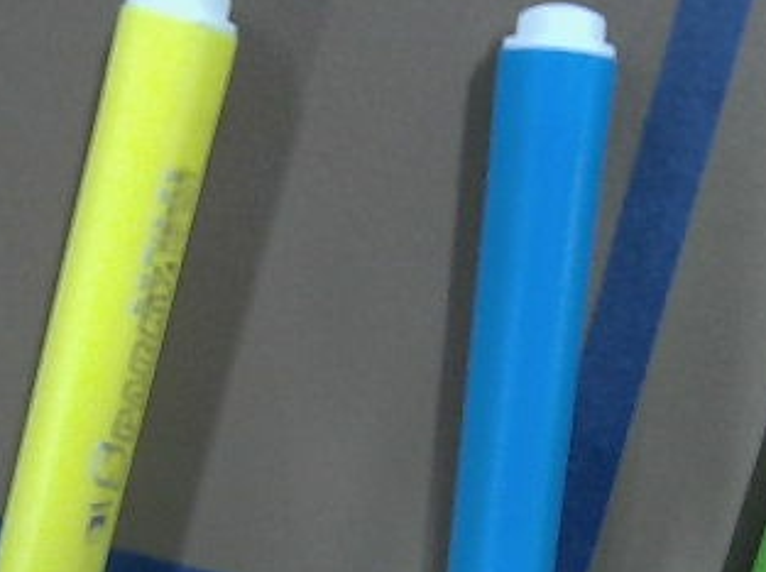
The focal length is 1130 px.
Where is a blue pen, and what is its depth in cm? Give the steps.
Position in the image: (554, 62)
Endpoints: (460, 458), (565, 471)
Apparent size = √((565 - 460)² + (471 - 458)²) = 106 px
Actual size ≈ 1.5 cm
Distance = focal length · actual size / apparent size = 1130 · 1.5 / 106 = 16.0 cm
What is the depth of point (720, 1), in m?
0.160
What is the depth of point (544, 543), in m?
0.160
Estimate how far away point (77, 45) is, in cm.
16.0
